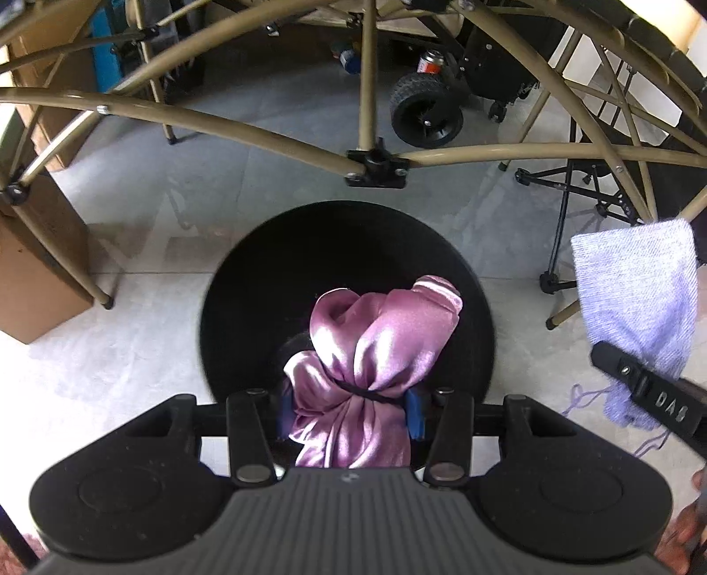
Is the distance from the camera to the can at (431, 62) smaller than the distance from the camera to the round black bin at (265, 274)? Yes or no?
No.
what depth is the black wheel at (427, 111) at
Roughly 61.9 cm.
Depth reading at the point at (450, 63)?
Roughly 58.6 cm.
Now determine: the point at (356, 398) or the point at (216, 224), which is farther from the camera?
The point at (216, 224).
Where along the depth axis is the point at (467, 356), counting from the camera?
Roughly 25.4 cm.
